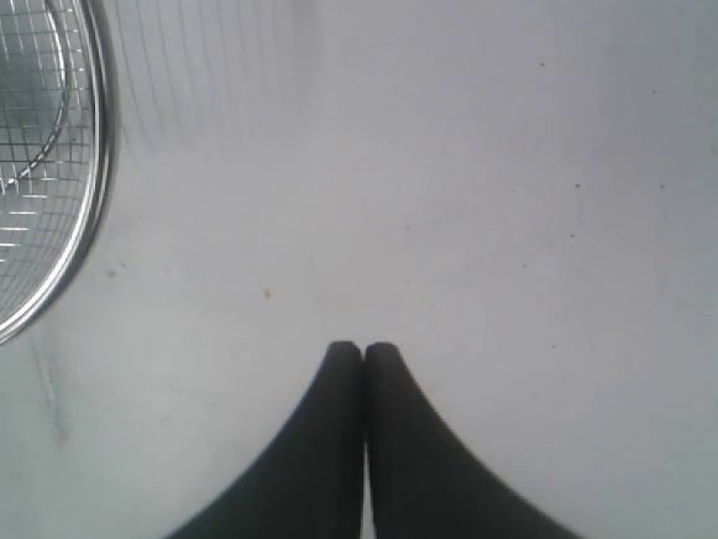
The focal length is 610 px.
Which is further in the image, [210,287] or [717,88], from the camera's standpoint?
[210,287]

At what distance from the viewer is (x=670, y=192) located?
0.667 ft

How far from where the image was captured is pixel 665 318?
0.721 ft

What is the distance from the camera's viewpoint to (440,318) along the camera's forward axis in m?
0.23

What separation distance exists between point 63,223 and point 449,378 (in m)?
0.16

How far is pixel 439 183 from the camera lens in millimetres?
214

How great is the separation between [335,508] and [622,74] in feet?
0.57

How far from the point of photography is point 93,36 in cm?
14.8

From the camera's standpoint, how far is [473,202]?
0.703 feet

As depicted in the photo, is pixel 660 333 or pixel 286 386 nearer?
pixel 660 333

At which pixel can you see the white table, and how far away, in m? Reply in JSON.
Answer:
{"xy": [518, 162], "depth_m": 0.207}

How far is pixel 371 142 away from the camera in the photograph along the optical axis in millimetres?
212

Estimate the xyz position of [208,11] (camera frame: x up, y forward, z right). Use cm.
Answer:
(8.7, 20.3, -5.1)

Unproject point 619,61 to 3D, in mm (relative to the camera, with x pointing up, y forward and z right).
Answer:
(65, 191, 82)

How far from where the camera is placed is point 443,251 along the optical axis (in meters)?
0.22

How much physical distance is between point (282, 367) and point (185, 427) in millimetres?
56

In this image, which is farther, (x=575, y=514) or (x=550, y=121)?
(x=575, y=514)

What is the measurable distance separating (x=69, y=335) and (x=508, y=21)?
0.21m
